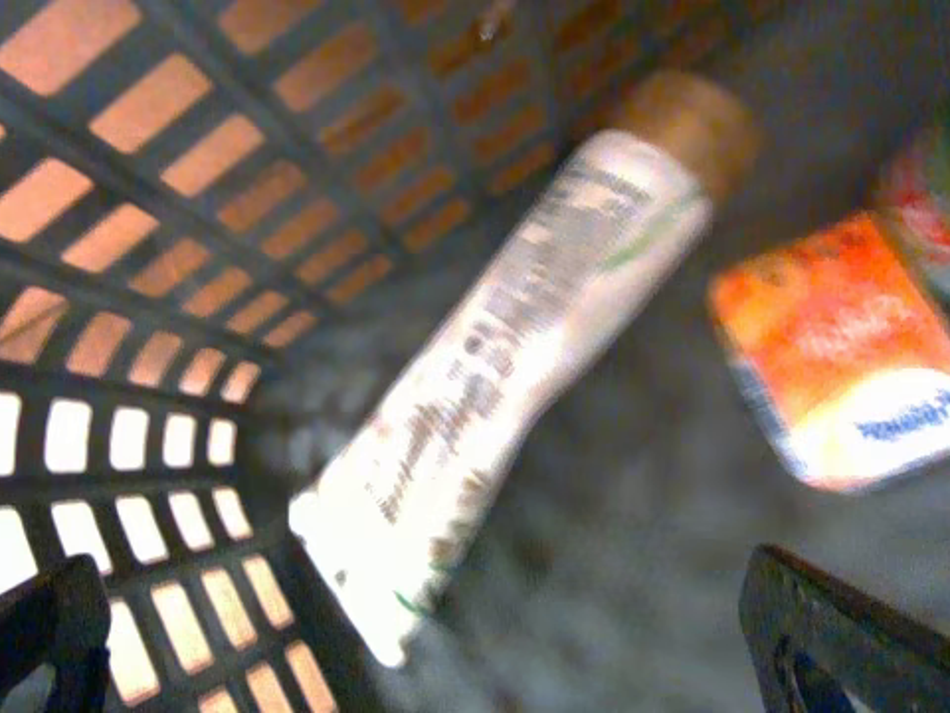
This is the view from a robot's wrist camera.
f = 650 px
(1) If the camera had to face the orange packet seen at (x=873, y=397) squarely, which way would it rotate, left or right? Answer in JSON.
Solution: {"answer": "right"}
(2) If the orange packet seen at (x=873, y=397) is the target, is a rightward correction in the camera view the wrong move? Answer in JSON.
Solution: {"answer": "no"}
